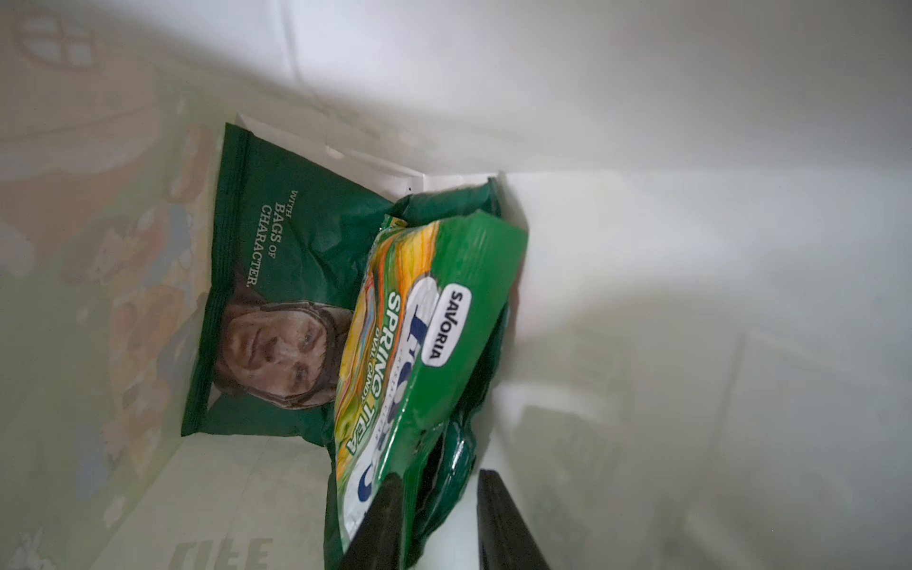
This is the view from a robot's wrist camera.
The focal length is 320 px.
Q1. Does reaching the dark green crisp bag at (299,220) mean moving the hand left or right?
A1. Left for the dark green crisp bag at (299,220).

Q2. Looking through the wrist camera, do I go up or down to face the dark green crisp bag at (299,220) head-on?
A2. The answer is up.

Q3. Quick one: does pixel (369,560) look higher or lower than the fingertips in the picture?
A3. In the picture, pixel (369,560) appears lower than the fingertips.

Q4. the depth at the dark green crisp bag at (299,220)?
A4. 0.195m, roughly.

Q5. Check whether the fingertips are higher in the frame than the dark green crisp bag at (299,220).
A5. No.

